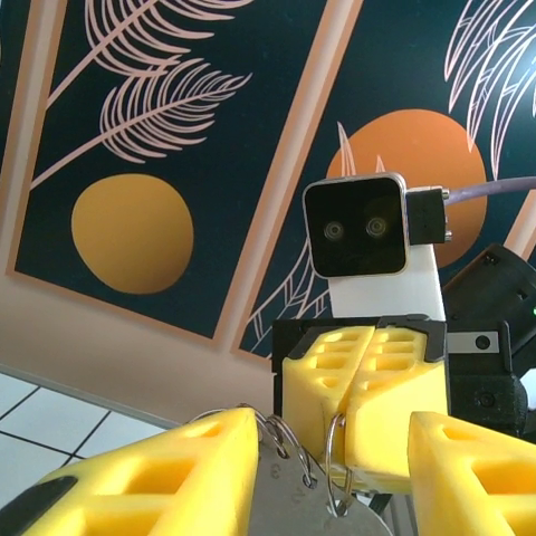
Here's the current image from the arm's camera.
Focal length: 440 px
vertical gripper-frame offset to the small tag seen at <287, 507>?
a. up 0.046 m
b. down 0.046 m
b
In gripper-forward terms, how far away is the small tag seen at <287, 507> from the tips?
0.015 m
left/right distance from the fingertips to the small tag seen at <287, 507>
left 0.013 m
